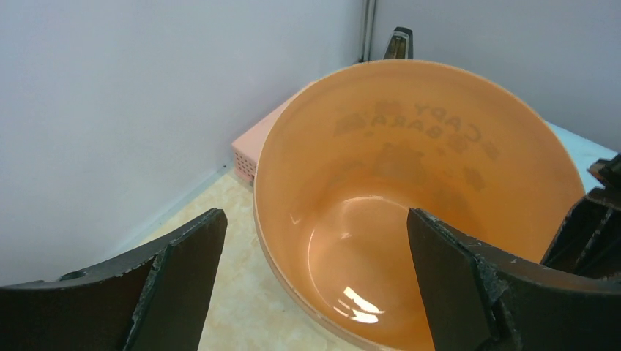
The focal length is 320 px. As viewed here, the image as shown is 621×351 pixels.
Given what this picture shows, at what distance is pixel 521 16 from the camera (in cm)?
65.6

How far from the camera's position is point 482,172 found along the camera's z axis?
0.981ft

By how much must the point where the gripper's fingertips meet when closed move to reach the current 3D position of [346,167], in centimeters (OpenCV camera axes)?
(3.3, -2.9, 19.8)

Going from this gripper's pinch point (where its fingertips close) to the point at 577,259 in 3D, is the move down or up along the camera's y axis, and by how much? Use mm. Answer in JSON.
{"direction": "down", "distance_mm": 31}

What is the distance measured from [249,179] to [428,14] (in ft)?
1.949

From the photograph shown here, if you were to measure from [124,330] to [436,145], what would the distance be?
30.5 cm

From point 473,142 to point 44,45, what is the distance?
500mm

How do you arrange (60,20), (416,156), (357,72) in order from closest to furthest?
(357,72)
(416,156)
(60,20)

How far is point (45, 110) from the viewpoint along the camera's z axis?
0.412 meters

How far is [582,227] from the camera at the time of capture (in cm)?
19.4

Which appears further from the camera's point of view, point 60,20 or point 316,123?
point 60,20

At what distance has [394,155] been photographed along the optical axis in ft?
1.126

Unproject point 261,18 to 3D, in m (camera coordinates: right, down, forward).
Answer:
(-0.105, -0.306, 0.614)

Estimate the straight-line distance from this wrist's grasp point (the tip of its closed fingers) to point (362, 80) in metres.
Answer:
0.183

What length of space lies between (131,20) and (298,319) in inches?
20.43

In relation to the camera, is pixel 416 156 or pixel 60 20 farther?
pixel 60 20

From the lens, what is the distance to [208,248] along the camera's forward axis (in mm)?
125

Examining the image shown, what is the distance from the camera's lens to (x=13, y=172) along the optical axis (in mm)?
421

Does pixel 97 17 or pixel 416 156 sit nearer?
pixel 416 156

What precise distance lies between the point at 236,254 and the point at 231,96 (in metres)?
0.319

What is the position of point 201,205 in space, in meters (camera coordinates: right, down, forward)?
(-0.242, 0.064, 0.666)

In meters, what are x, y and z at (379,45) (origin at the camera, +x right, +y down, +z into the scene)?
(0.189, -0.384, 0.930)

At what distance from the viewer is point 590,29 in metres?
0.599

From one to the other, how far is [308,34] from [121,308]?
2.507ft

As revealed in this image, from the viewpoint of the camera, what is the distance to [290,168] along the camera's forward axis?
0.292m

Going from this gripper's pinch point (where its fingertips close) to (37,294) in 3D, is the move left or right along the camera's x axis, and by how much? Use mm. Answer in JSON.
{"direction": "left", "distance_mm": 44}

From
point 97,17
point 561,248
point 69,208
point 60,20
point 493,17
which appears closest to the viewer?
point 561,248
